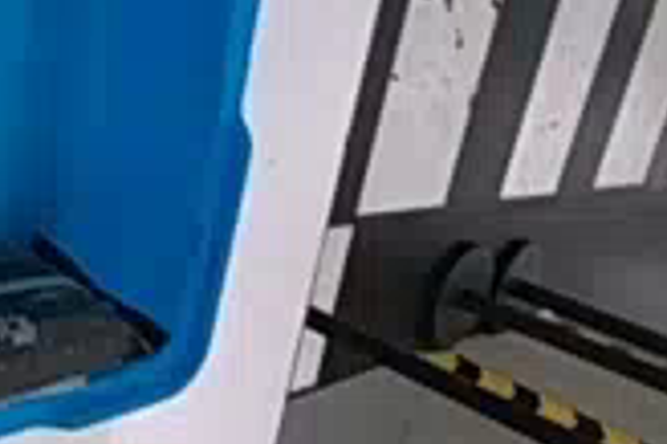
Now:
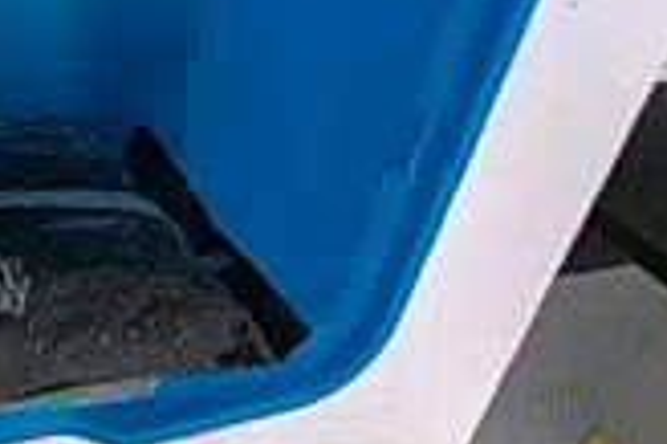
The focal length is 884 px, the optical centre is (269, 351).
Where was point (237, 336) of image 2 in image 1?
[131, 343]
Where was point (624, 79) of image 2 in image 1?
[312, 201]
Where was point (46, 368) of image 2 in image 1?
[38, 371]
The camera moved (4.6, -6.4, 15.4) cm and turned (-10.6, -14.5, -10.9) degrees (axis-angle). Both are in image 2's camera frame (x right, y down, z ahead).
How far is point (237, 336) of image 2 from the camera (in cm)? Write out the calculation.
In image 1: (131, 343)
Lens distortion: small
With the camera's turn undone = (131, 343) rotated by (10.6, 14.5, 10.9) degrees = (375, 173)
Disparity in y = 173 - 336 = -163 px
Pixels from centre = 173 - 351 = -178 px
Depth = (focal length · move down - pixels from centre · move ahead) / disparity = (884 · (-6.4) - (-178) · 15.4) / (-163) = (-5657.6 - (-2741.2)) / (-163) = -2916.4 / (-163) = 17.9 cm
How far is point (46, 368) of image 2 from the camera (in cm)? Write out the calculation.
In image 1: (38, 371)
Lens distortion: small
With the camera's turn undone = (38, 371) rotated by (10.6, 14.5, 10.9) degrees = (280, 186)
Disparity in x = 280 - 46 = 234 px
Pixels from centre = 280 - 269 = 11 px
Depth = (focal length · move right - pixels from centre · move ahead) / disparity = (884 · 4.6 - 11 · 15.4) / 234 = (4066.4 - 169.4) / 234 = 3897 / 234 = 16.7 cm
